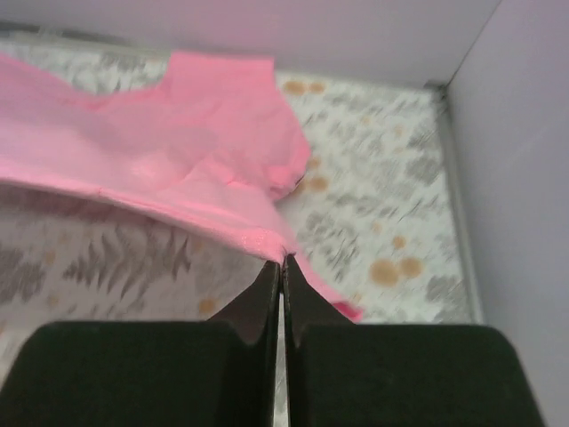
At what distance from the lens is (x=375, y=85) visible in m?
0.660

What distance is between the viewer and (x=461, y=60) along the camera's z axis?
59.9 centimetres

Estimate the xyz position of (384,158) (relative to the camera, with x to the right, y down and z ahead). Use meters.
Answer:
(0.169, -0.099, 0.590)

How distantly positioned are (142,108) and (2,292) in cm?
31.6

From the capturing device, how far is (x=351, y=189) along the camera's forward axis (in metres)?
0.551

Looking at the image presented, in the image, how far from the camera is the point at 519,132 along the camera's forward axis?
44.2cm

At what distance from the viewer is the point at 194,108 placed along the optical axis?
555 mm

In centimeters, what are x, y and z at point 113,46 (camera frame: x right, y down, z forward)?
(-31.0, -30.9, 62.4)

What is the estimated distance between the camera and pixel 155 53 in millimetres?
631

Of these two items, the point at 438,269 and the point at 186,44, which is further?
the point at 186,44

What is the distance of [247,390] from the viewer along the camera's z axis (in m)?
0.054

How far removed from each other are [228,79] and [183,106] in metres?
0.098

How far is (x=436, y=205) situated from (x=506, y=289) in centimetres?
16.7

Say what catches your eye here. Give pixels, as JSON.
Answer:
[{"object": "pink t-shirt", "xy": [179, 151]}]

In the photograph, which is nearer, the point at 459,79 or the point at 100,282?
the point at 100,282

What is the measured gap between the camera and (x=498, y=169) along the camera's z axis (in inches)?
18.70

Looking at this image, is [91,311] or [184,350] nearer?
[184,350]

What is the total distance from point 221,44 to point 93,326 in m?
0.659
